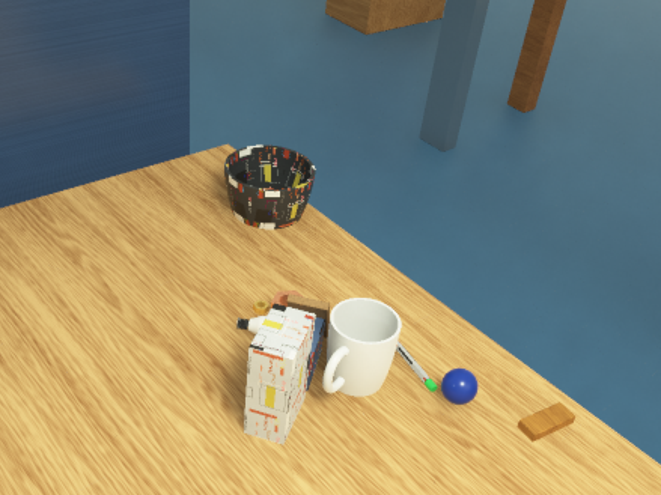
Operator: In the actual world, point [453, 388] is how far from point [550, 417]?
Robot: 109mm
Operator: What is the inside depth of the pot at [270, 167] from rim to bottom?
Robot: 64mm
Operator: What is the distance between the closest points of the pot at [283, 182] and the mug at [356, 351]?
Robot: 248mm
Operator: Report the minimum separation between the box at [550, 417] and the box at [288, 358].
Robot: 229mm
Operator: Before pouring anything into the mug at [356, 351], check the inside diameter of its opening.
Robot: 69mm
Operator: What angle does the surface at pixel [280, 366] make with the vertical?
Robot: 0°
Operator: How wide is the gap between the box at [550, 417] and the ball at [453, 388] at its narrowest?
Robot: 52mm
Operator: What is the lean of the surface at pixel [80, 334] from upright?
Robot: 90°
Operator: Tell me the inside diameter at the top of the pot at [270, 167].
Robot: 114mm
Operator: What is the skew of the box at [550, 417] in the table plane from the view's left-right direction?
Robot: 33°
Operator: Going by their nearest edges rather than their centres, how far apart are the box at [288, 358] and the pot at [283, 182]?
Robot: 294mm
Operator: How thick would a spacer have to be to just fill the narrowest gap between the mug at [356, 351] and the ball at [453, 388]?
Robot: 58mm
